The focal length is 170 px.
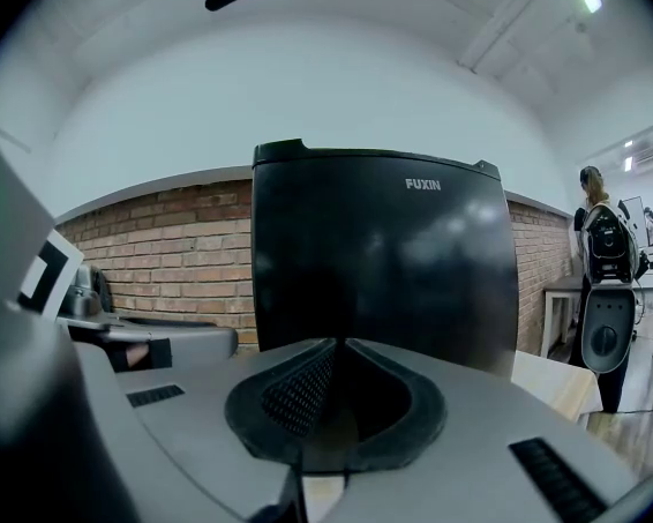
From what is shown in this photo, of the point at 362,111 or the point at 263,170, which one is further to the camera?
the point at 362,111

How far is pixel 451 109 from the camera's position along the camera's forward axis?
0.659 metres

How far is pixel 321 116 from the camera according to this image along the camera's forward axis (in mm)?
561

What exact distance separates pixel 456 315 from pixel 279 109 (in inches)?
32.94

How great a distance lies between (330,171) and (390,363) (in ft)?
0.616

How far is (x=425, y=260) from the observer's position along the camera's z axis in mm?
184

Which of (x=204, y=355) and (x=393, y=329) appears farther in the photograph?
(x=393, y=329)

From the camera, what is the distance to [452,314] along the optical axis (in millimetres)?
182

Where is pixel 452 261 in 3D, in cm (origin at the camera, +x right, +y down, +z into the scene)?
(15.7, 0.1, 18.7)

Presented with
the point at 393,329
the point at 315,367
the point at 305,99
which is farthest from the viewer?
the point at 305,99

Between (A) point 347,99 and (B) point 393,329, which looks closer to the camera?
(B) point 393,329

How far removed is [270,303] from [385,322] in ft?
0.403

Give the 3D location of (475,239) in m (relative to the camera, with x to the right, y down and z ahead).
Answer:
(0.206, -0.029, 0.193)

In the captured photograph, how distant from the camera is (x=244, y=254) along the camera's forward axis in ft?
2.065

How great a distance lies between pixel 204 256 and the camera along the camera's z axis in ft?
2.012

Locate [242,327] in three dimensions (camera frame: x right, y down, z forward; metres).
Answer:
(-0.314, 0.246, 0.608)

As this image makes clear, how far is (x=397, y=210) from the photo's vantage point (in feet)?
0.608

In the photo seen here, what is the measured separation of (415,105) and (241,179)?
899 millimetres

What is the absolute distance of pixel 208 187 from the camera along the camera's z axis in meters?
0.631

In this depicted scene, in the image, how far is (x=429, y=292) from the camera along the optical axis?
0.182 metres

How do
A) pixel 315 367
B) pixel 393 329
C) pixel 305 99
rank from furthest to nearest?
1. pixel 305 99
2. pixel 393 329
3. pixel 315 367

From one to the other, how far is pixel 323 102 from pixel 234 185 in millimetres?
503

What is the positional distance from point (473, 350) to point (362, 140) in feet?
2.329
